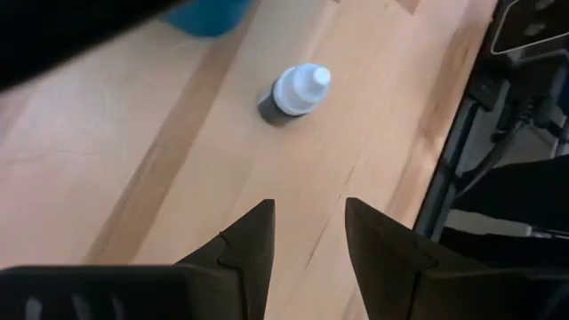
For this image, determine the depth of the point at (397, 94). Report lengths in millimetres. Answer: About 169 millimetres.
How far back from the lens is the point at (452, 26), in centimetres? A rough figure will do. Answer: About 19 centimetres.
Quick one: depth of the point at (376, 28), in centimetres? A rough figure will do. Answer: About 17 centimetres.
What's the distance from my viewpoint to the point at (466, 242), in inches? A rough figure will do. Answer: About 7 inches.
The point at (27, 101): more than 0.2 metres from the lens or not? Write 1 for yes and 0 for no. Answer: 0
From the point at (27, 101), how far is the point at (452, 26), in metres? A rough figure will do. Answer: About 0.23 metres.
